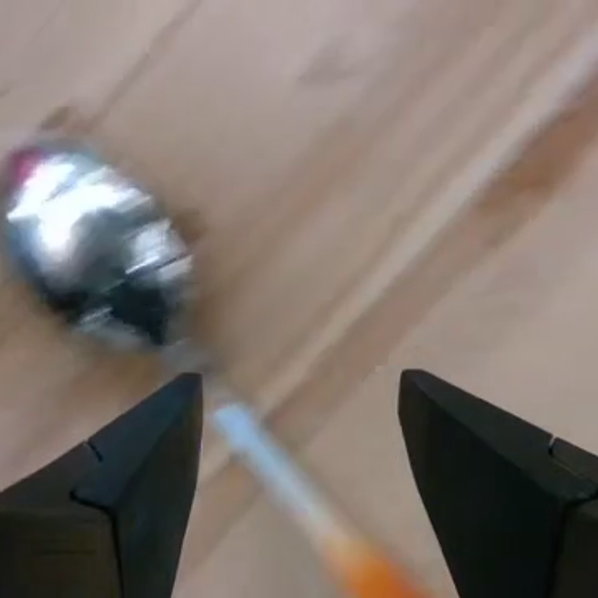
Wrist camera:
Operator: Does the spoon appear on the left or right relative to the tool tip?
Robot: left
Operator: To aim at the spoon, must I shift up or down in what my camera sees?
Robot: up
